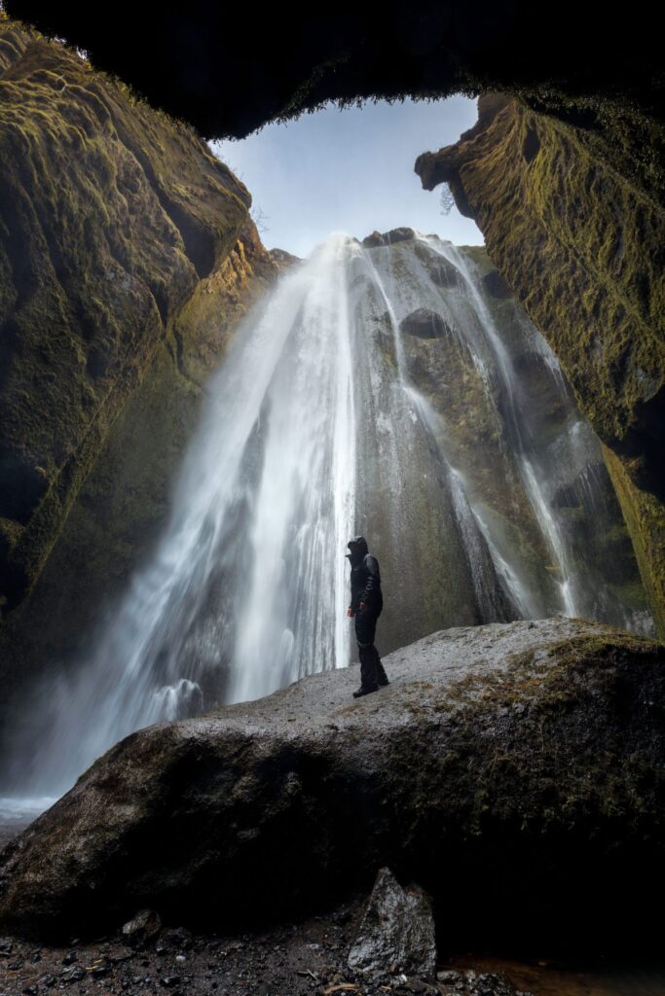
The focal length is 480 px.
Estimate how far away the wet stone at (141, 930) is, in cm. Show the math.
Edges: (124, 941), (159, 916)
Physical size ≈ 28.3 cm
Apparent size = √((159 - 124)² + (941 - 916)²) = 43 px
Depth = focal length × physical size / apparent size = 480 × 28.3 / 43 = 315.9 cm
